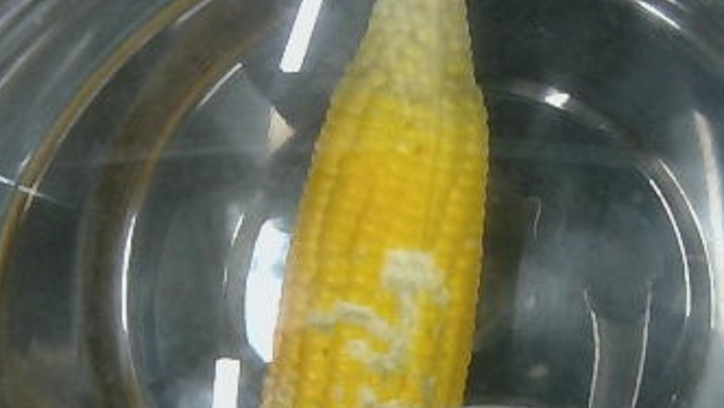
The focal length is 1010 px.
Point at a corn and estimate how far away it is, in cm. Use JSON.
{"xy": [373, 332], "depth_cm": 22.7}
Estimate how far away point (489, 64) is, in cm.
26.9
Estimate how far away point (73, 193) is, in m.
0.217
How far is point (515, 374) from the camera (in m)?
0.293
